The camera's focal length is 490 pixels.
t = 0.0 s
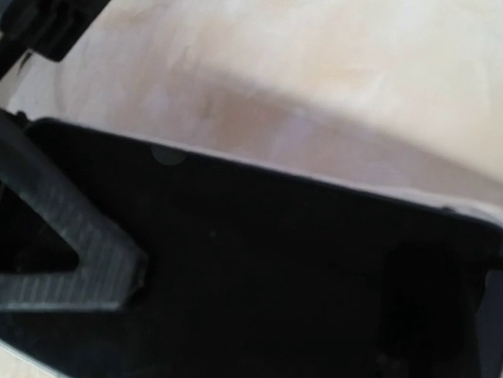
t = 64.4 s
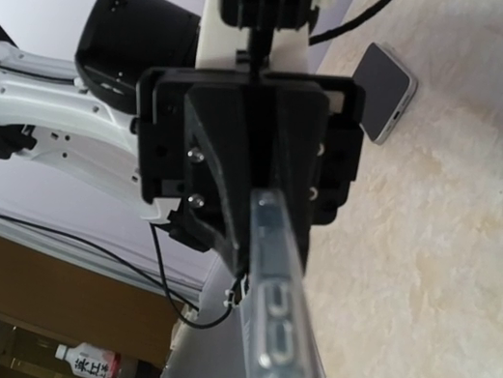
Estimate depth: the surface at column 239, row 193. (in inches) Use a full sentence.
The camera is separated from the surface at column 239, row 193 by 6.1 inches.
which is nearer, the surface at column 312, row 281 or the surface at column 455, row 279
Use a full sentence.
Comparing how far the surface at column 312, row 281 and the surface at column 455, row 279 are from the camera, the nearer is the surface at column 455, row 279.
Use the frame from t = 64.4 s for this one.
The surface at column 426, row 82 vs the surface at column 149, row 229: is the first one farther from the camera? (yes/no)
No
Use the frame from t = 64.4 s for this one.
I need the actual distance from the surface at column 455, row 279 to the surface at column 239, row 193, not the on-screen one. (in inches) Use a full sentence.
The surface at column 239, row 193 lies at a distance from the surface at column 455, row 279 of about 7.3 inches.
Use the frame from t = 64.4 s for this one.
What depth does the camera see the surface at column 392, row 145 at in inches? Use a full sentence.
Relative to the camera, the surface at column 392, row 145 sits at a depth of 16.7 inches.
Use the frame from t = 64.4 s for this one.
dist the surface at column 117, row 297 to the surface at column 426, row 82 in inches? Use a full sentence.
In the real scene, the surface at column 117, row 297 and the surface at column 426, row 82 are separated by 60.6 inches, point to point.
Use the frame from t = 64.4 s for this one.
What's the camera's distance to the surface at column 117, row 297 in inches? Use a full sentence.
From where the picture was taken, the surface at column 117, row 297 is about 67.8 inches away.
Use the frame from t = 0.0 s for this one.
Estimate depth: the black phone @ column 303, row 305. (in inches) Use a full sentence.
The image puts the black phone @ column 303, row 305 at a depth of 4.3 inches.
